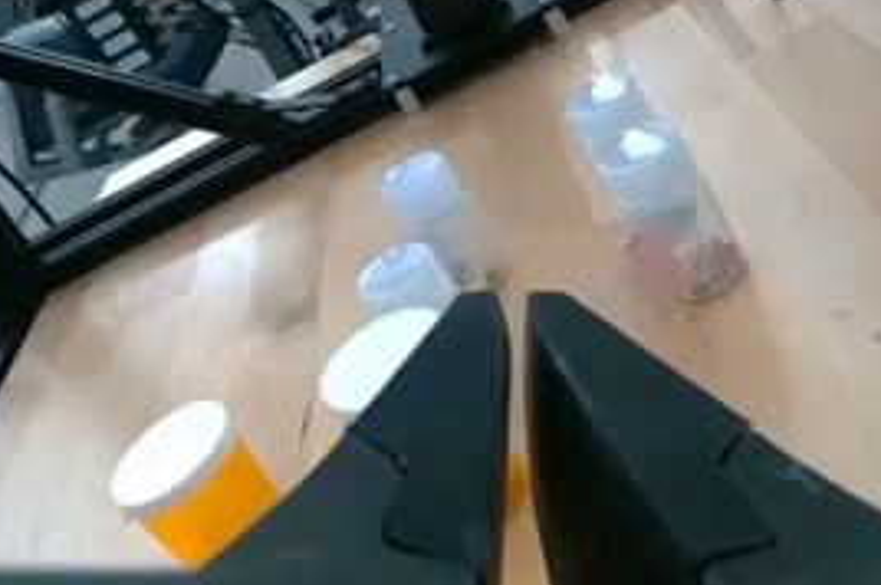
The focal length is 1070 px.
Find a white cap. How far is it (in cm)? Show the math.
Position in the image: (182, 448)
Edge pixels: (123, 511), (225, 408)
Apparent size = √((225 − 123)² + (511 − 408)²) = 145 px
True size ≈ 4.5 cm
Depth = focal length × true size / apparent size = 1070 × 4.5 / 145 = 33.2 cm
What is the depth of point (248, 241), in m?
0.652
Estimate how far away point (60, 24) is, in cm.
229.8
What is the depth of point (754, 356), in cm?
35.1
